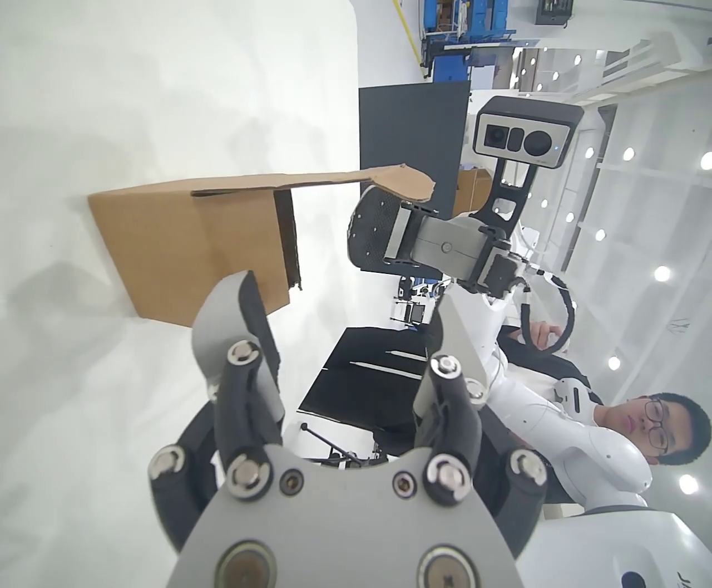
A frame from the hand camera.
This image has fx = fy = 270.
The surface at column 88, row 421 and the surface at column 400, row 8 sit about 4.99 m from each other.
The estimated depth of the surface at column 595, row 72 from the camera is 5.45 m.
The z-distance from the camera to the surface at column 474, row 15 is 4.99 m.
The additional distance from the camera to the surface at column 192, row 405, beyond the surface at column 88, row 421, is 0.08 m.
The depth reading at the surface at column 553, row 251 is 7.21 m.
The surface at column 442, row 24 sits 5.16 m from the camera.
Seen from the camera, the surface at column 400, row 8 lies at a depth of 3.20 m.
